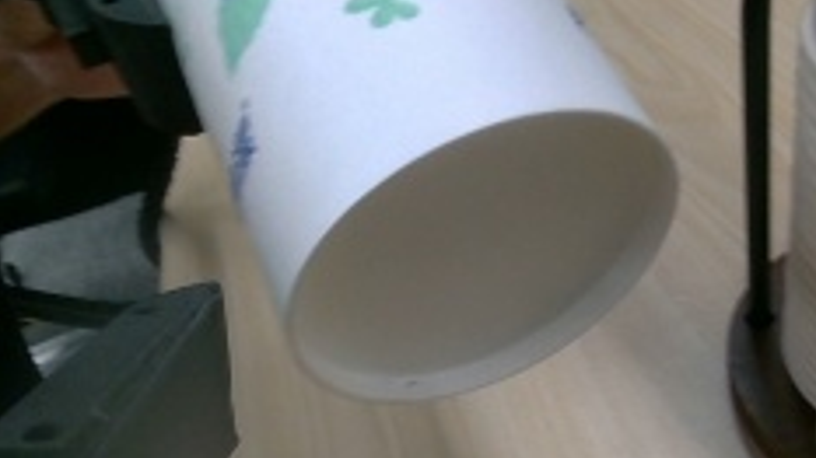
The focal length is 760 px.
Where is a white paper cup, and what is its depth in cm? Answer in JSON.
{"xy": [450, 162], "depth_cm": 7.9}
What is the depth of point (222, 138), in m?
0.097
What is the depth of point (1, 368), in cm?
47.0
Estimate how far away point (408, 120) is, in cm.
7.8
